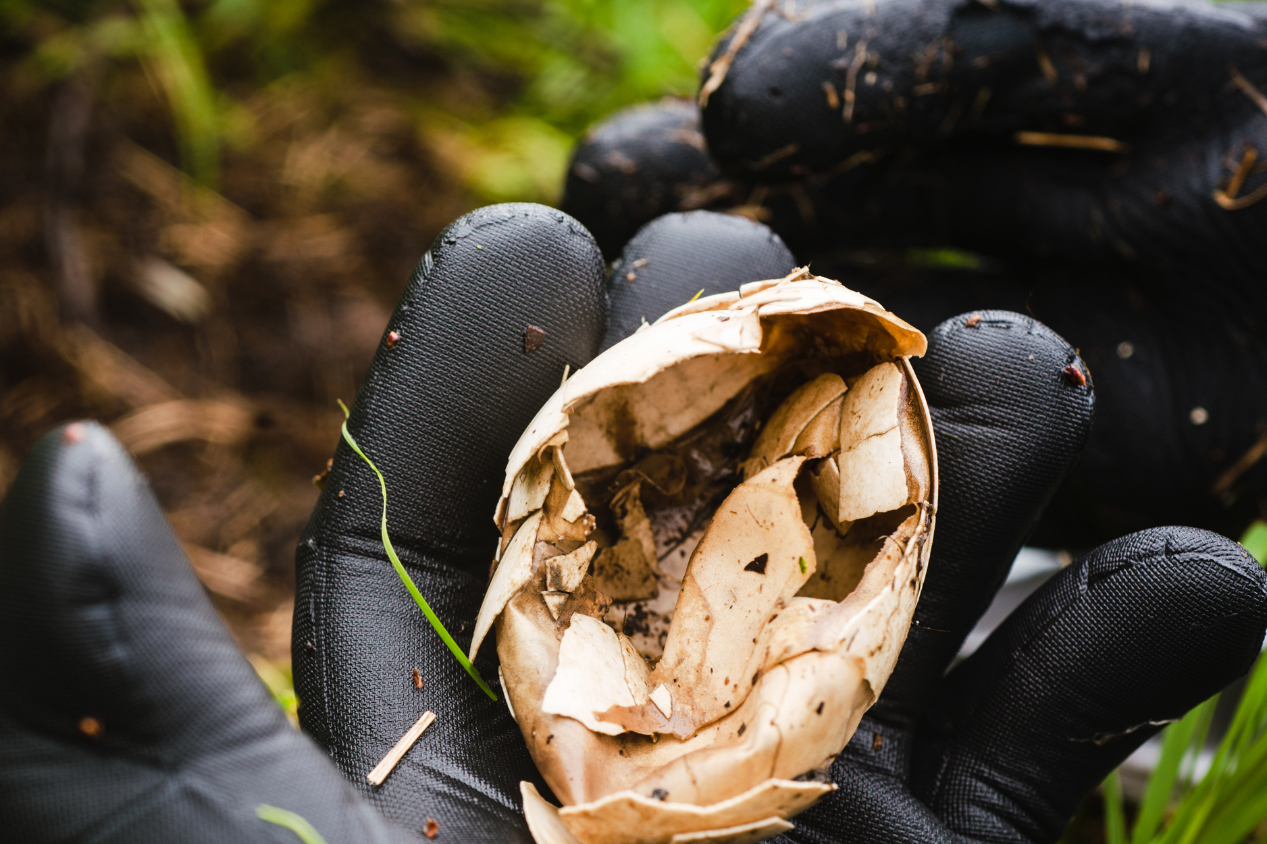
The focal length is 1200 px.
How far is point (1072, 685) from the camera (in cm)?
14.3
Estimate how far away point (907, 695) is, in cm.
15.3
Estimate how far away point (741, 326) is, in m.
0.134
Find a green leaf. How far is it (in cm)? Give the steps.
Location: (404, 570)
Opposite edges: (340, 401), (492, 699)
Size in the image = sqrt((492 - 340)^2 + (699 - 401)^2) = 335 px
True size ≈ 3.8 cm
Depth = focal length * true size / size in the image = 1200 * 3.8 / 335 = 13.6 cm
